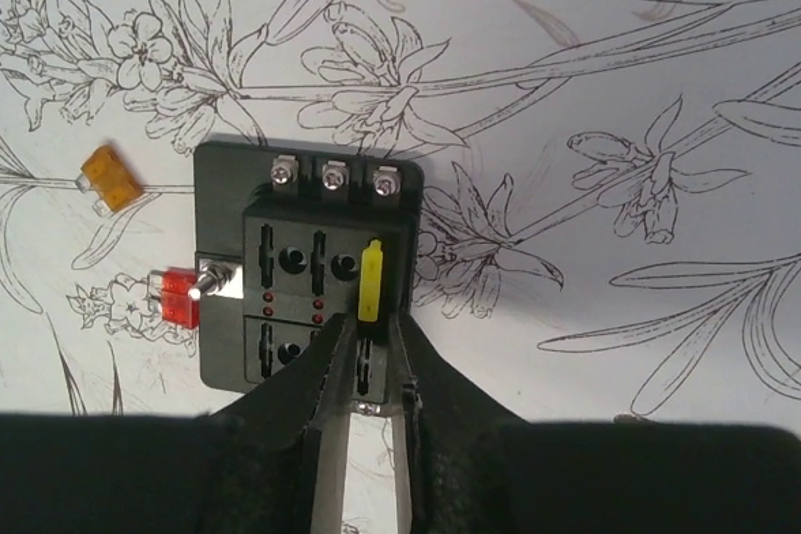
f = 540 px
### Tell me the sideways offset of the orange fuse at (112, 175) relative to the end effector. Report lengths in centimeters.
My estimate is 8.0 cm left.

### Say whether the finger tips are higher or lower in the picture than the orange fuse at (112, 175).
In the picture, the finger tips appear lower than the orange fuse at (112, 175).

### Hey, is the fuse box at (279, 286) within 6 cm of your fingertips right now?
Yep

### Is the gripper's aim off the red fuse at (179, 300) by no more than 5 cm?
Nope

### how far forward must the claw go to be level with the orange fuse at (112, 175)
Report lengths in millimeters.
50 mm more.

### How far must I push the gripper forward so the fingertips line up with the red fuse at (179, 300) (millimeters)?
25 mm more.

